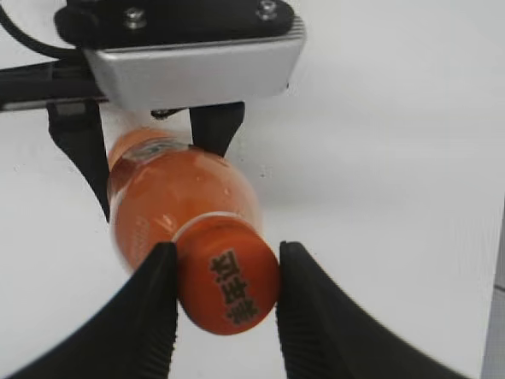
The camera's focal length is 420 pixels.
<question>If I'm looking through this camera, how far away is the smooth orange cap at x=231, y=287? Round it.</question>
<answer>Maybe 11 centimeters.</answer>
